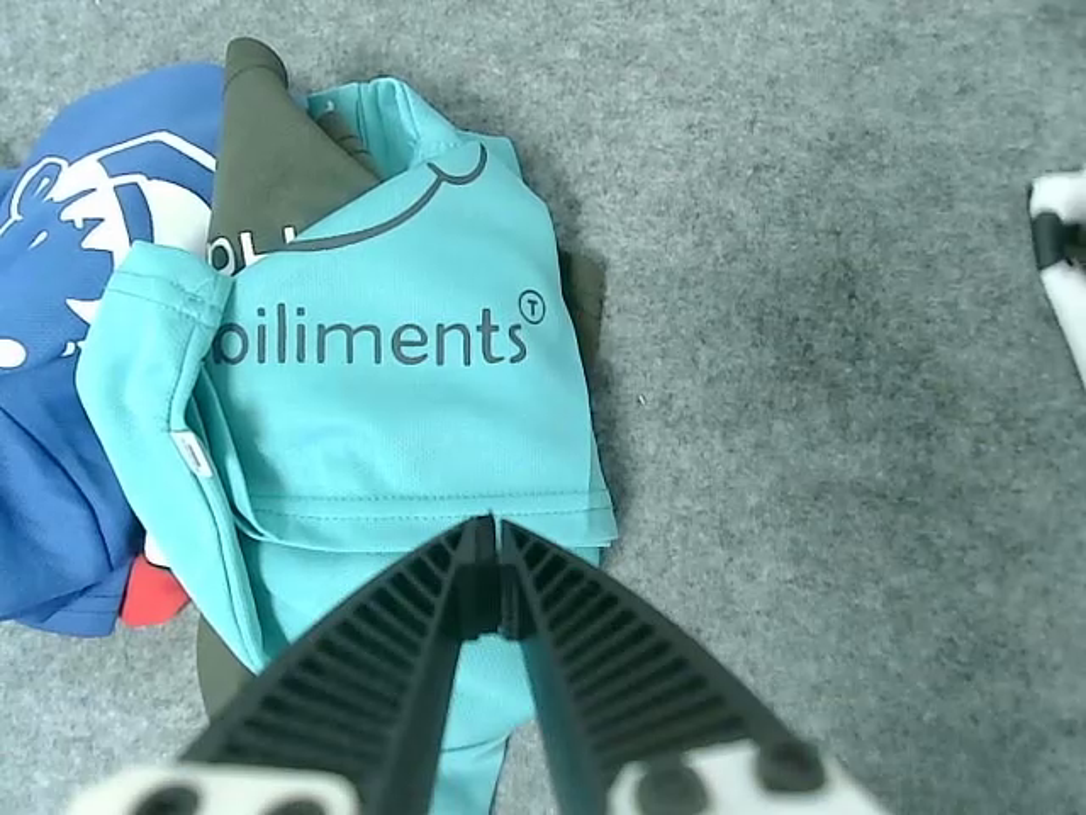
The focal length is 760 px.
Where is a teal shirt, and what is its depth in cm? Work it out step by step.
Pixel: (302, 415)
Endpoints: (102, 442), (561, 294)
Size in the image = √((561 - 102)² + (442 - 294)²) = 482 px
Real size ≈ 15.6 cm
Distance = focal length · real size / size in the image = 760 · 15.6 / 482 = 24.6 cm
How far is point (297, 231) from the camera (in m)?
0.241
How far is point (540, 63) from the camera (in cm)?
31.2
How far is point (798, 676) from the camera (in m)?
0.277
